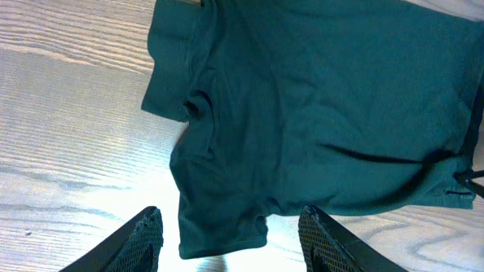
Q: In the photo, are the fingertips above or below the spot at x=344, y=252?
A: above
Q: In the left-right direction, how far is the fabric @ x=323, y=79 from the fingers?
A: 15.9 cm right
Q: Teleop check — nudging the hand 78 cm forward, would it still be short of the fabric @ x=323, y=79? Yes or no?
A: no
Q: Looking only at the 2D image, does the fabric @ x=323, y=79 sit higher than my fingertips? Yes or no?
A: yes
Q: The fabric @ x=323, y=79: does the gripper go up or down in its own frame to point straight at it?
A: down
